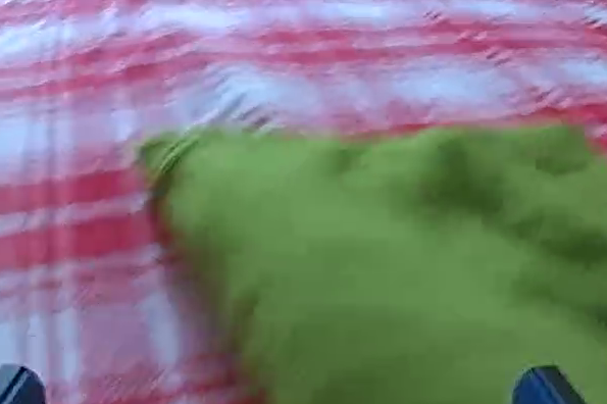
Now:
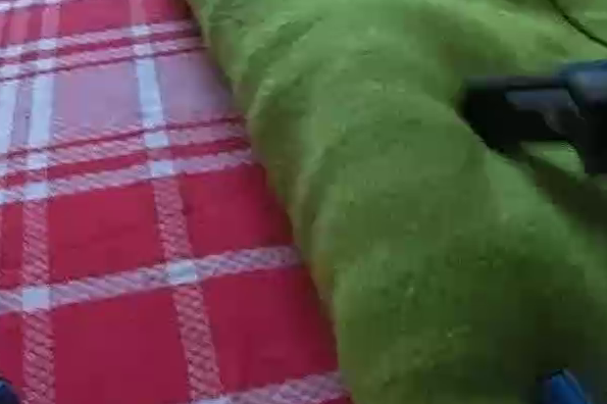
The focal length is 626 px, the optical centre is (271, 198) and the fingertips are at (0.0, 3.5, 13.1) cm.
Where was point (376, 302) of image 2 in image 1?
out of view
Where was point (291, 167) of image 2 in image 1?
out of view
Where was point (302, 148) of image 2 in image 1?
[290, 397]
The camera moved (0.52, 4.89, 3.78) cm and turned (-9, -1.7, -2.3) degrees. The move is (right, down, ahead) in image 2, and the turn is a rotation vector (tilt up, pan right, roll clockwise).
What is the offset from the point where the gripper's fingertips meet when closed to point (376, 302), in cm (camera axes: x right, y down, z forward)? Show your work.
In image 1: out of view, so can't triangulate
Depth: about 11.8 cm
Right of the camera = (x - centre x) * depth / focal length = (376 - 271) * 11.8 / 626 = 2.0 cm
Down from the camera = (y - centre y) * depth / focal length = (302 - 198) * 11.8 / 626 = 2.0 cm
From the fingertips = (right, down, depth) - fingertips = (2.0, 2.0, 11.8) - (0.0, 3.5, 13.1) = (2.0, -1.5, -1.3) cm
Is that point where the fingertips would close? maybe
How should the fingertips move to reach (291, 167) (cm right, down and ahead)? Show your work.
In image 1: out of view, so can't triangulate
Depth: about 15.8 cm
Right of the camera = (x - centre x) * depth / focal length = (291 - 271) * 15.8 / 626 = 0.5 cm
Down from the camera = (y - centre y) * depth / focal length = (167 - 198) * 15.8 / 626 = -0.8 cm
From the fingertips = (right, down, depth) - fingertips = (0.5, -0.8, 15.8) - (0.0, 3.5, 13.1) = (0.5, -4.3, 2.7) cm
Is that point where the fingertips would close? no
